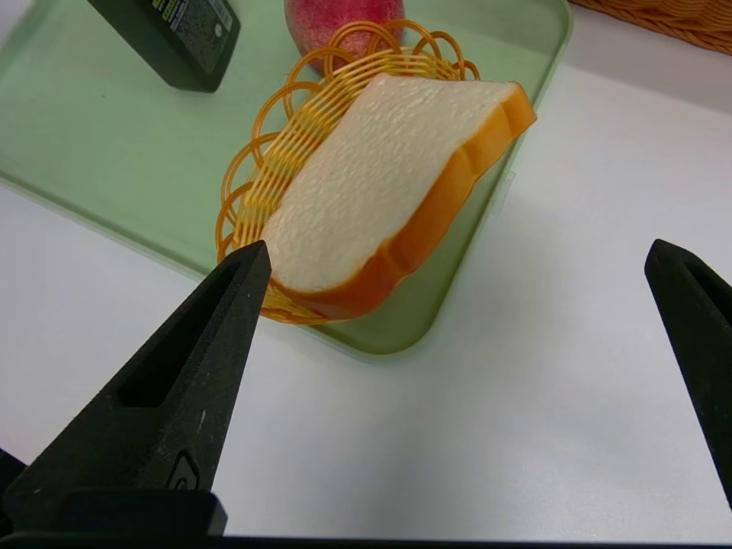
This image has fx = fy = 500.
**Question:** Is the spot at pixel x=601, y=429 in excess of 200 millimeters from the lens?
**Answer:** yes

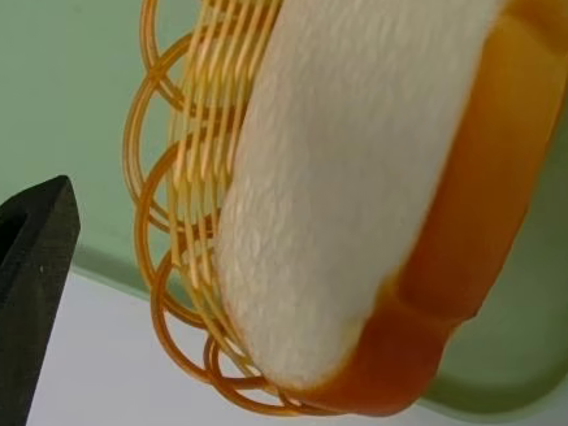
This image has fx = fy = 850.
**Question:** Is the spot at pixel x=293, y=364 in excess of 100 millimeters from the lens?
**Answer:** yes

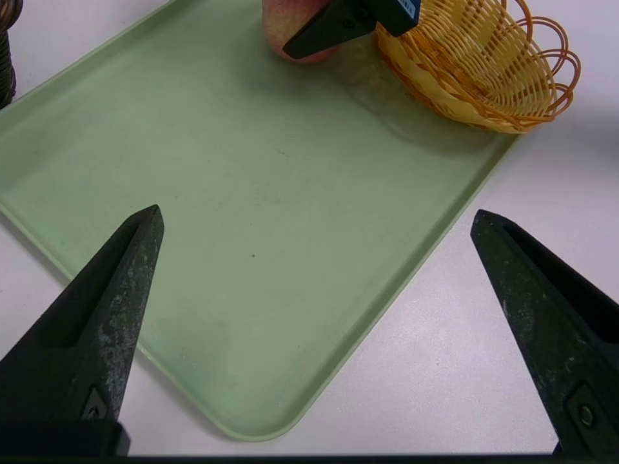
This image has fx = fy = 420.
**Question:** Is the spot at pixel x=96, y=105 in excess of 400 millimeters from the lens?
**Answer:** no

